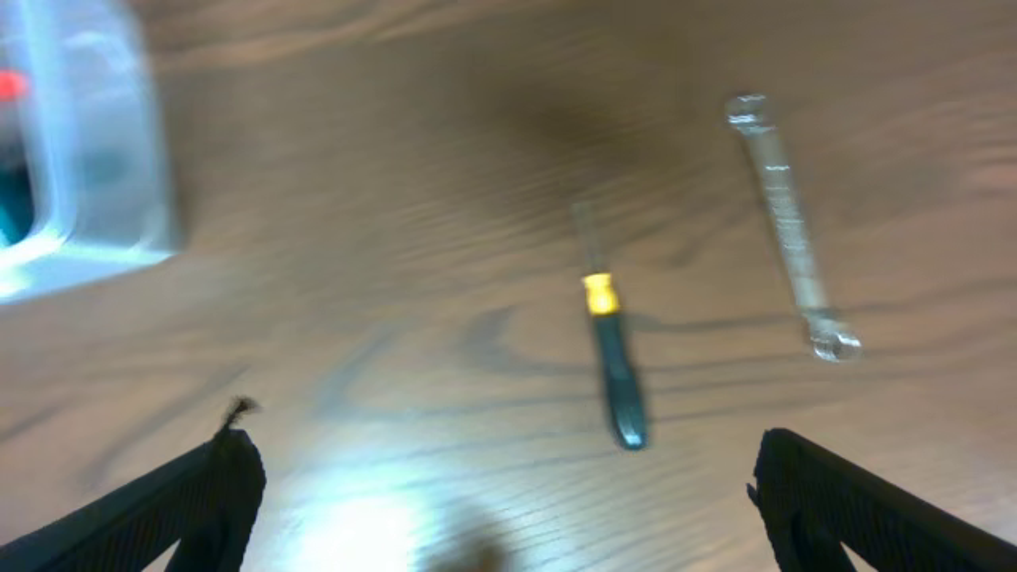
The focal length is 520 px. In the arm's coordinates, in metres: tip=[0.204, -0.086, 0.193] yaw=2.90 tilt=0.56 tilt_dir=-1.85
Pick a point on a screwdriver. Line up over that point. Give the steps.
Screwdriver: pixel (623, 391)
Where the gripper would land: (496, 391)
Gap right in the picture ≈ 0.070 m
Gap up in the picture ≈ 0.002 m
Picture right, in the arm's axes = (cos(yaw), sin(yaw)) = (cos(2.90), sin(2.90)) = (-0.971, 0.239)
Picture up, in the arm's axes = (-sin(yaw), cos(yaw)) = (-0.239, -0.971)
Move = gap right × picture right + gap up × picture up = 0.070 × (-0.971, 0.239) + 0.002 × (-0.239, -0.971) = (-0.068, 0.015) m
Goal = tip + move = (0.204, -0.086) + (-0.068, 0.015) = (0.136, -0.071) m
Length of the move = √((-0.068)² + 0.015²) = 0.070 m
Lined up before moving (within 0.02 m)? 0.070 ≥ 0.02, so no
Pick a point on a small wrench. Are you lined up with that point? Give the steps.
Small wrench: pixel (835, 342)
Where the gripper would land: (496, 391)
Gap right in the picture ≈ 0.198 m
Gap up in the picture ≈ 0.029 m
Picture right, in the arm's axes = (cos(yaw), sin(yaw)) = (cos(2.90), sin(2.90)) = (-0.971, 0.239)
Picture up, in the arm's axes = (-sin(yaw), cos(yaw)) = (-0.239, -0.971)
Move = gap right × picture right + gap up × picture up = 0.198 × (-0.971, 0.239) + 0.029 × (-0.239, -0.971) = (-0.199, 0.019) m
Goal = tip + move = (0.204, -0.086) + (-0.199, 0.019) = (0.005, -0.067) m
Length of the move = √((-0.199)² + 0.019²) = 0.200 m
Lined up (within 0.02 m)? 0.200 ≥ 0.02, so no
